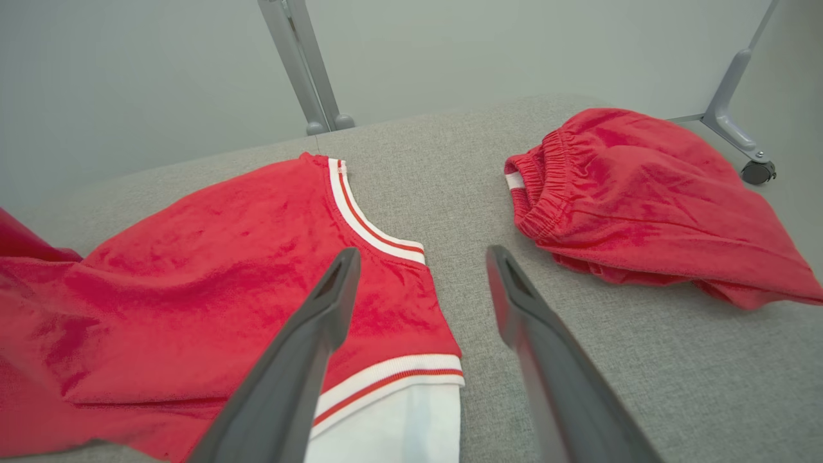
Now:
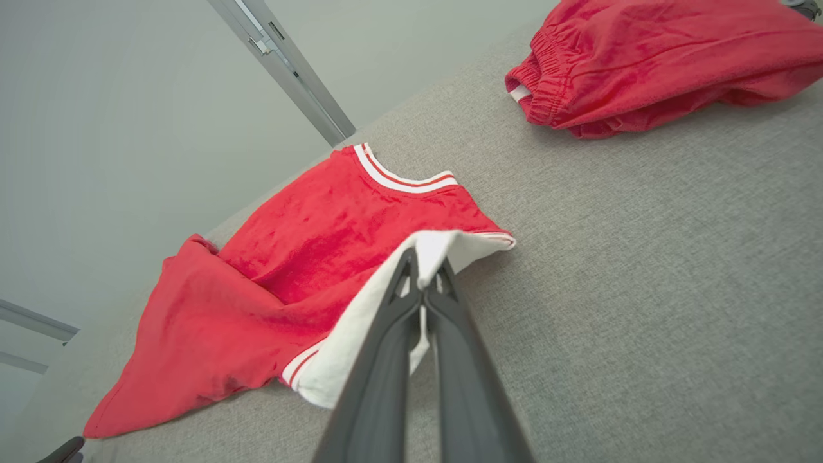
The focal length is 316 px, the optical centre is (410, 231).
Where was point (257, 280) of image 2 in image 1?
[162, 288]
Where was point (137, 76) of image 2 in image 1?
out of view
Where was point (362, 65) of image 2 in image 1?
[368, 55]
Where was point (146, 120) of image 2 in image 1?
[100, 15]
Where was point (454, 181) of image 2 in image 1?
[422, 258]
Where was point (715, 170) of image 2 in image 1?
[666, 355]
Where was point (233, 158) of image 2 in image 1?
[191, 94]
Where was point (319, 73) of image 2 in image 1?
[320, 45]
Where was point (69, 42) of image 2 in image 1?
out of view
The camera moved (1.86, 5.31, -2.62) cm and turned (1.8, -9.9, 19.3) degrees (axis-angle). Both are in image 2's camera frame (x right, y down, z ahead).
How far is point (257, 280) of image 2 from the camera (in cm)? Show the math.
In image 1: (162, 288)
Lens distortion: small
With the camera's turn undone = (162, 288) rotated by (-1.8, 9.9, -19.3) degrees = (268, 355)
Disparity in y = 355 - 280 = 75 px
Pixels from centre = 355 - 231 = 124 px
Depth = (focal length * move down - pixels from centre * move ahead) / disparity = (316 * 5.31 - 124 * (-2.62)) / 75 = (1677.96 - (-324.88)) / 75 = 2002.84 / 75 = 26.7 cm
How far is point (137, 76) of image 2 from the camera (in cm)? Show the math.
In image 1: out of view, so can't triangulate
Estimated depth: about 54.2 cm
